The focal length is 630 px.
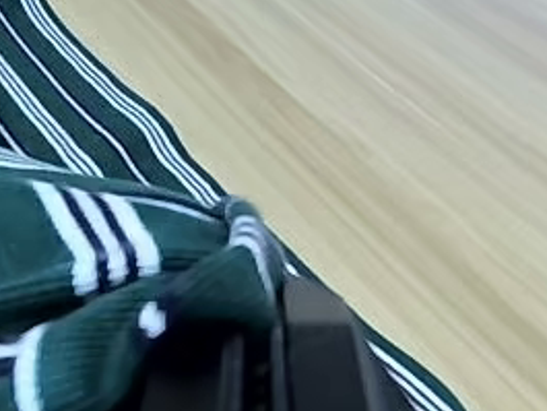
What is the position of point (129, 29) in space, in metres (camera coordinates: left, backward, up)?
(0.077, -0.335, 0.093)

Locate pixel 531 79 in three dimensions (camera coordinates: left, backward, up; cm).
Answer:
(-16.8, -41.4, 8.2)

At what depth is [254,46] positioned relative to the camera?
0.356m

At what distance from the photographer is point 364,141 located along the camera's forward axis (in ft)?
1.012

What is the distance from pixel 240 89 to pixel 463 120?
0.416 feet

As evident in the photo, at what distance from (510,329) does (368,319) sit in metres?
0.057

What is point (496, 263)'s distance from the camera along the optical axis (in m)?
0.261

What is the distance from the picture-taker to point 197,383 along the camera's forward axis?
0.066 meters

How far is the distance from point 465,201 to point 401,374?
11.5cm

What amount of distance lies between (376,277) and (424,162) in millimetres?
94

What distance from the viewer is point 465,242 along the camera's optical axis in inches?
10.51

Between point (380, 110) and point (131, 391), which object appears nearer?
point (131, 391)

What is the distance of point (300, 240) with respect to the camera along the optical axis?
242 mm

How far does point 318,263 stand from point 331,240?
0.016 m

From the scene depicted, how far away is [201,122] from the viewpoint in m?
0.286

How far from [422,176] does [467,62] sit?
14.8 cm

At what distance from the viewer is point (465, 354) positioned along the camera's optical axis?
21.7cm

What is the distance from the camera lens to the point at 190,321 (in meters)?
0.073

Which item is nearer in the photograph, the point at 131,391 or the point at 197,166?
the point at 131,391

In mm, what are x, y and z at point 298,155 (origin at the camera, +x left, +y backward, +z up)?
(-11, -285, 22)
